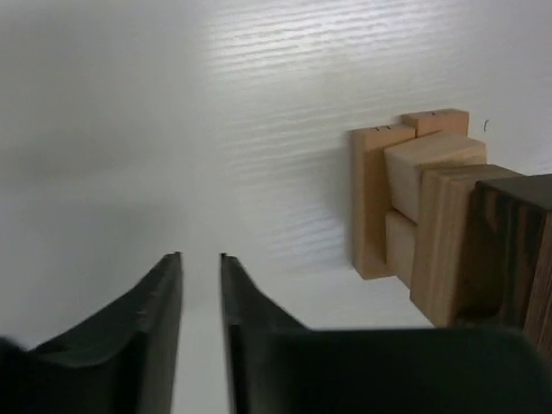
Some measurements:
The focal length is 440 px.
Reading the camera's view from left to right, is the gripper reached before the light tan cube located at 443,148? Yes
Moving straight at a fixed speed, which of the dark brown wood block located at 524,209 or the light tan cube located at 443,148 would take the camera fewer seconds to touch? The dark brown wood block
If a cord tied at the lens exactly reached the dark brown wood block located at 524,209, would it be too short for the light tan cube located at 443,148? Yes
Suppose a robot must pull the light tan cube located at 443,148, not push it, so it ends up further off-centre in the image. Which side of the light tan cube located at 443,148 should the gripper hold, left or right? Right
